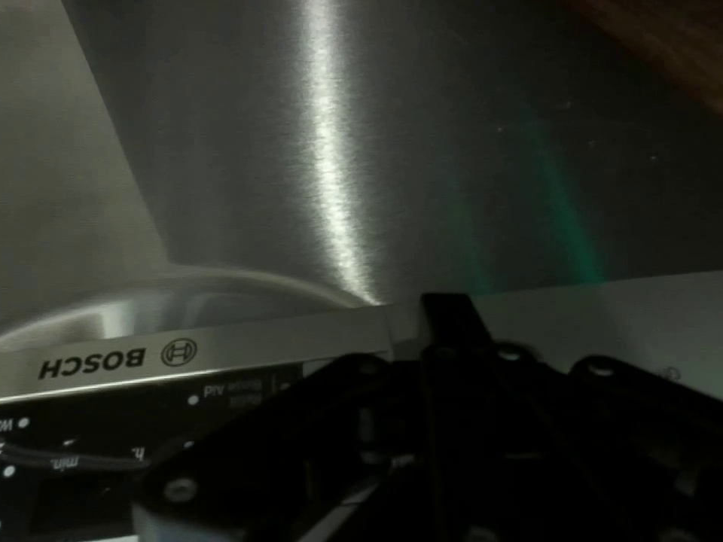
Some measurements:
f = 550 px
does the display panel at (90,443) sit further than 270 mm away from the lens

No

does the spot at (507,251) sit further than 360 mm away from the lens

No

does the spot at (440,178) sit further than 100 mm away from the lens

Yes

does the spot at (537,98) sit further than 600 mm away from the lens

No

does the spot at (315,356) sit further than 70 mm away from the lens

Yes

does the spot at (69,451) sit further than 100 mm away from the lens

Yes

